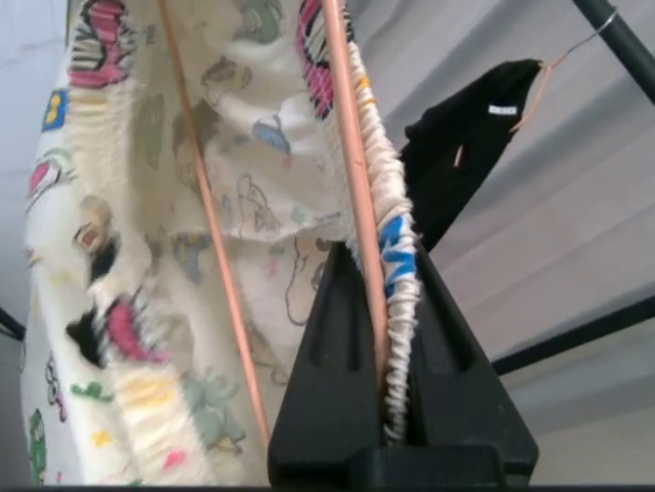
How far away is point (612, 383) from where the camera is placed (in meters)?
1.02

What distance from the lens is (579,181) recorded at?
1.15 m

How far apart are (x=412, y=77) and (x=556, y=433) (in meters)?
1.18

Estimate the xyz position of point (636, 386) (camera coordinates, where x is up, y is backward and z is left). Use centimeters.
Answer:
(-32.1, -98.7, -70.8)

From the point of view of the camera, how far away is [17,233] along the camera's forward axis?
1074 mm

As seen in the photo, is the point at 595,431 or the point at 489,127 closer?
the point at 489,127

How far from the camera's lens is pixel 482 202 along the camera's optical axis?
1326mm

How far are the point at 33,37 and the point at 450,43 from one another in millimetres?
1318

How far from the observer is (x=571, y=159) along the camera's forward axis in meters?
1.16

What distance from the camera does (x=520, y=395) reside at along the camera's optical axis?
1.17 meters

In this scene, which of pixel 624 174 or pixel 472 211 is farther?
pixel 472 211

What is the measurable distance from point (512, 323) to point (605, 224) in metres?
0.36

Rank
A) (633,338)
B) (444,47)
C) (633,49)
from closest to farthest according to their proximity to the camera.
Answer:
(633,49) → (633,338) → (444,47)

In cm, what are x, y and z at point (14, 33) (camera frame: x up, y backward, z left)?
(65.2, -135.0, 96.2)

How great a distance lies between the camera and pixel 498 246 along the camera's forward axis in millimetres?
1316

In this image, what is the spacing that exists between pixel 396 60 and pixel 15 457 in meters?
1.54

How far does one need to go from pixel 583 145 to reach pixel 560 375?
0.60 metres

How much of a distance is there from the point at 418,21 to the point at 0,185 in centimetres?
136.0

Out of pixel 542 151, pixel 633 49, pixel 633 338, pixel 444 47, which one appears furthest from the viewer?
pixel 444 47

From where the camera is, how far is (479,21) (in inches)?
51.35

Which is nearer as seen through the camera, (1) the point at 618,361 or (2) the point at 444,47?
(1) the point at 618,361

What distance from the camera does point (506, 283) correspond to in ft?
4.20

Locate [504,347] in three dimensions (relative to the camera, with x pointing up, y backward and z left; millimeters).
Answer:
(-289, -1242, -501)
